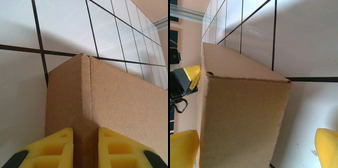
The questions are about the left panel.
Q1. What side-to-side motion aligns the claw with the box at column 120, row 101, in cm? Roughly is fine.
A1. 3cm to the right

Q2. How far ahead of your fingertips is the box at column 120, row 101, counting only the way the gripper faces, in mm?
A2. About 31mm

